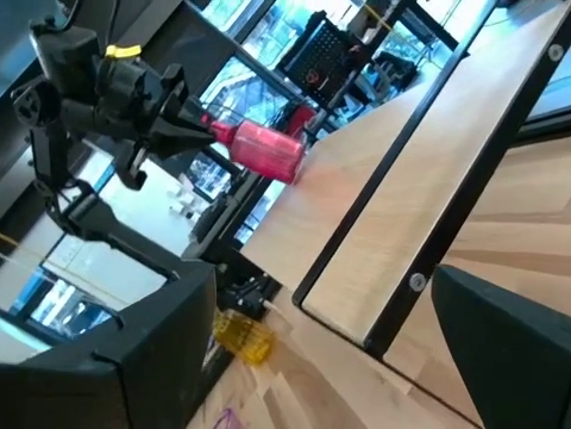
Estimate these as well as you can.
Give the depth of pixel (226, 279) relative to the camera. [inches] 46.1 inches.
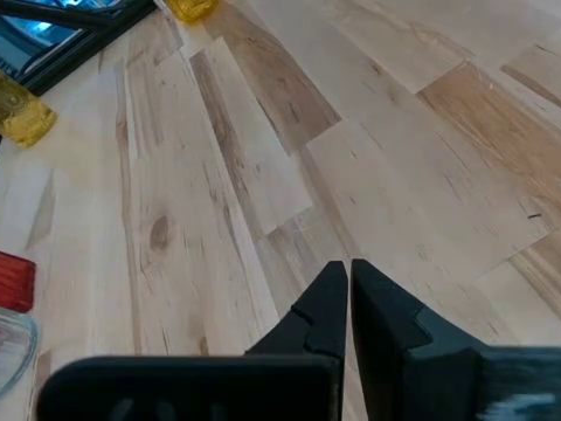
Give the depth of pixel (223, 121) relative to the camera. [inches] 12.6 inches.
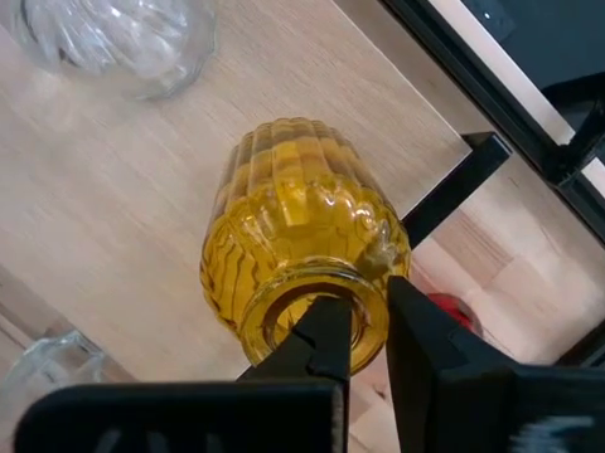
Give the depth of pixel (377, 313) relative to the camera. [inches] 3.9 inches.
